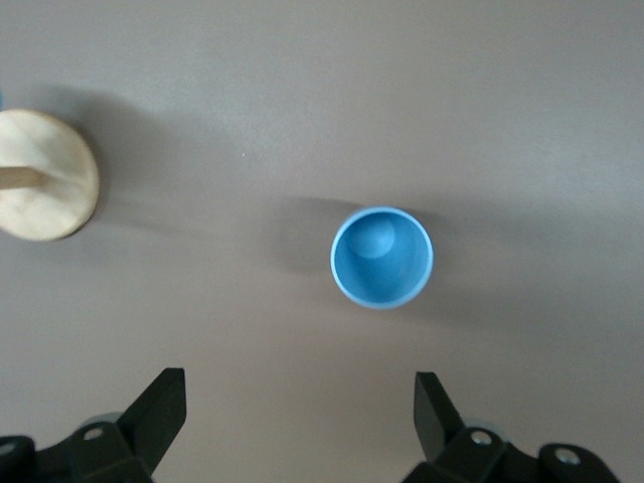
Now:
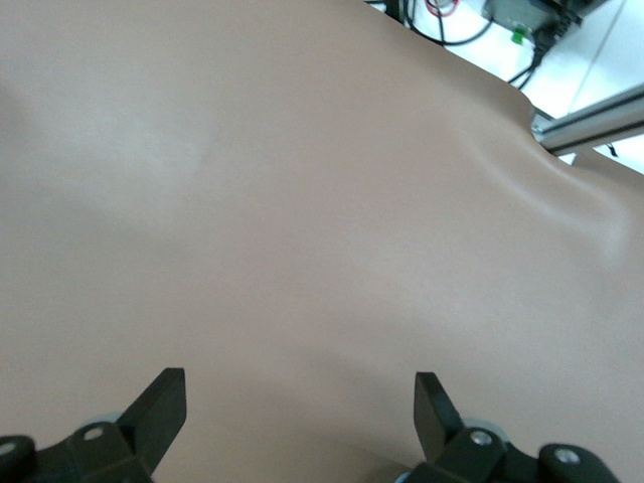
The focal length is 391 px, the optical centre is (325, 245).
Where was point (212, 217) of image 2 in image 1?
[487, 191]
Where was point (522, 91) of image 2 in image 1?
out of view
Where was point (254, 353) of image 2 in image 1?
[572, 334]
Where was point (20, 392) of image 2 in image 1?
[333, 433]
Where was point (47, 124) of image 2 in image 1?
[263, 146]
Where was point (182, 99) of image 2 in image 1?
[409, 52]
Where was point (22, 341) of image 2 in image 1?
[318, 386]
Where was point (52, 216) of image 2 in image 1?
[304, 250]
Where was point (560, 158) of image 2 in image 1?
out of view
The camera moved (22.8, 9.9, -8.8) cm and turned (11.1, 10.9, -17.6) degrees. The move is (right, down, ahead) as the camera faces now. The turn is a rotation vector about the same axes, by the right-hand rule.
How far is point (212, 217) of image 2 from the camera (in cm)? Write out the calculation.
Match in image 1: (487, 191)
Lens distortion: small
Corrected for the turn = (487, 191) rotated by (-11.1, -10.9, 17.6) degrees = (403, 305)
Shift in x = 403 - 212 = 191 px
Pixels from centre = 403 - 325 = 78 px
Depth = (focal length * move right - pixels from centre * move ahead) / shift = (391 * 22.8 - 78 * (-8.8)) / 191 = (8914.8 - (-686.4)) / 191 = 9601.2 / 191 = 50.3 cm
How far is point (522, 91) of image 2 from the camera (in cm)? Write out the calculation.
Match in image 1: out of view, so can't triangulate
Depth ~ 54.5 cm
